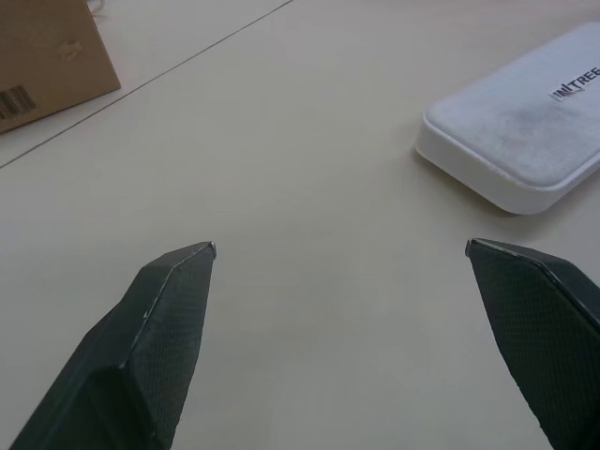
[request] Is point <544, 173> nearer to the camera than point <546, 283>, or the other way round?
[reply] point <546, 283>
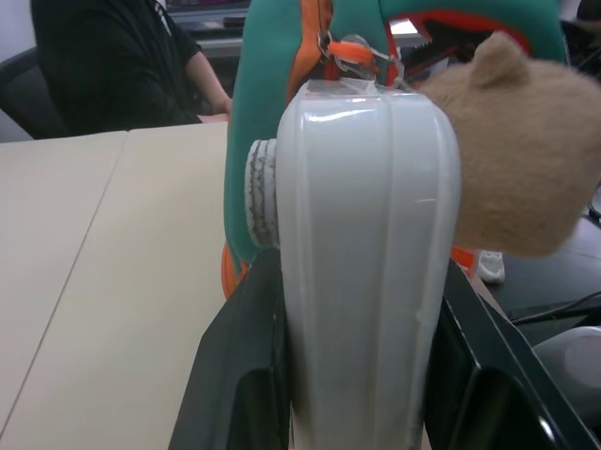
[request] Is point <318, 333> nearer to the camera than the person located at <119, 65>, or the other way round?
[reply] point <318, 333>
